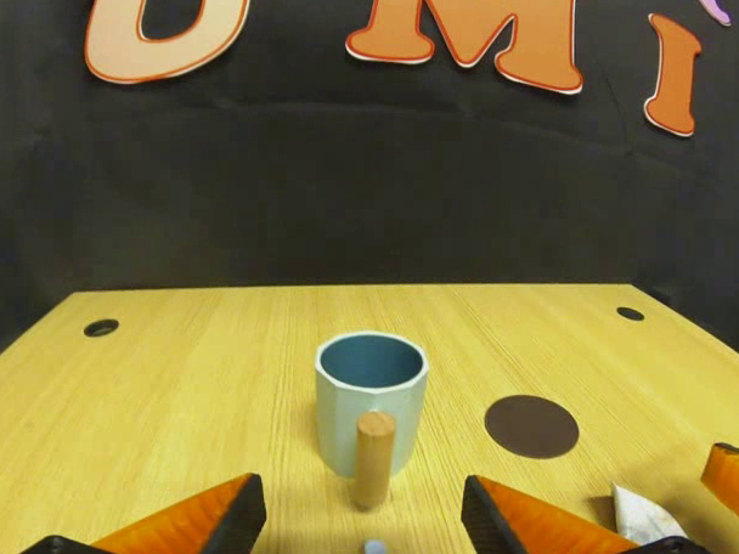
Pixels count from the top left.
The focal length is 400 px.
**Question:** Which one's further back, the point at [444, 374] or the point at [254, 334]? Return JSON.
**Answer:** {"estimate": "point at [254, 334]"}

**Question:** Which one's further back, the point at [564, 297] or the point at [488, 327]? Return JSON.
**Answer:** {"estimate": "point at [564, 297]"}

**Question:** Which one's further back, the point at [382, 509] or the point at [368, 459]? Return JSON.
**Answer:** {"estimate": "point at [382, 509]"}

**Question:** What is the distance between the camera and the point at [652, 523], in centimetres? Return JSON.
**Answer:** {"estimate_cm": 15.2}

**Question:** The point at [254, 334] and the point at [652, 523]: distance, in centimetres? Return JSON.
**Answer:** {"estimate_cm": 42.0}

